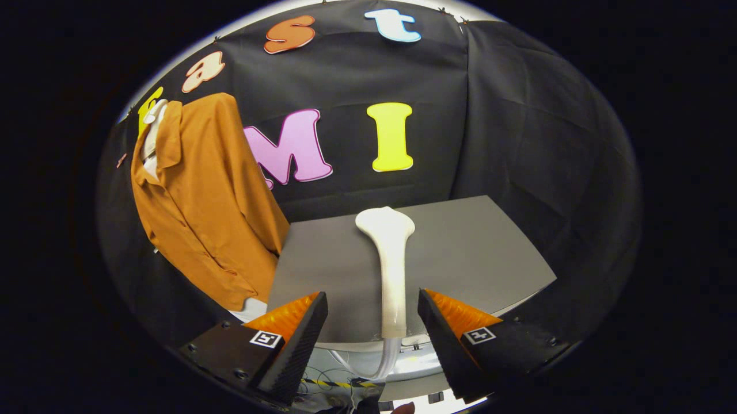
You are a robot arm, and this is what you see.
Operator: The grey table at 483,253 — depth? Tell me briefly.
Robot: Around 0.294 metres.
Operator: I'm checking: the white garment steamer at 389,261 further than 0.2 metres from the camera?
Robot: Yes
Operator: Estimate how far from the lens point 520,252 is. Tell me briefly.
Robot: Point 520,252 sits about 0.272 metres away.
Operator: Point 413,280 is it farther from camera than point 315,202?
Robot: No
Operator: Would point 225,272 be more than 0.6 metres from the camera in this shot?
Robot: No
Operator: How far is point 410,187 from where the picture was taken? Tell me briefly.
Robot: Roughly 0.832 metres from the viewpoint.
